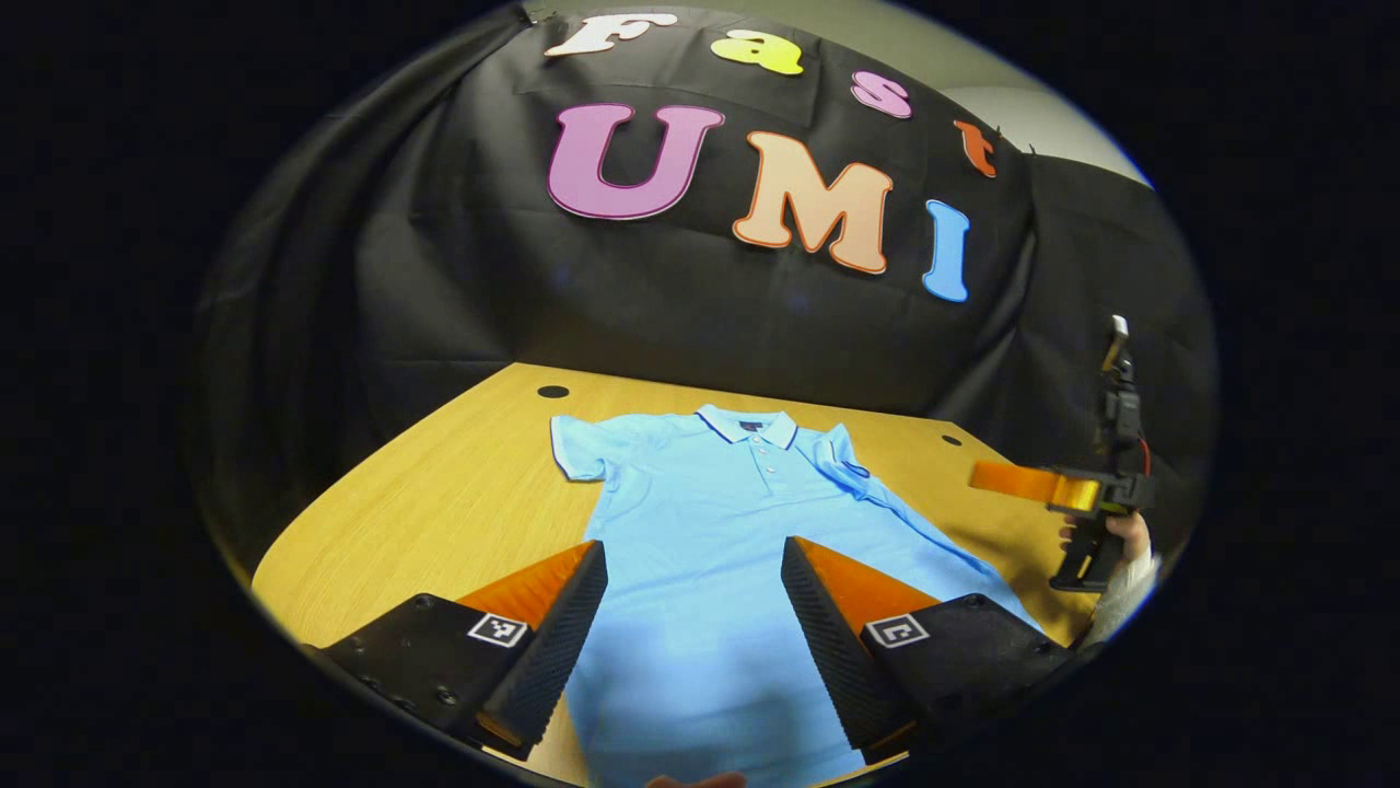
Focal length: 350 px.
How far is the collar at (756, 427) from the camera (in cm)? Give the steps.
Real size ≈ 13.8 cm
Edge pixels: (704, 421), (796, 432)
Size in pixels = sqrt((796 - 704)^2 + (432 - 421)^2) = 93 px
Depth = focal length * real size / size in pixels = 350 * 13.8 / 93 = 51.9 cm
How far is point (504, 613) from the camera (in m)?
0.075
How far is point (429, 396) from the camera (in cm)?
54.4
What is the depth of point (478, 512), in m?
0.228
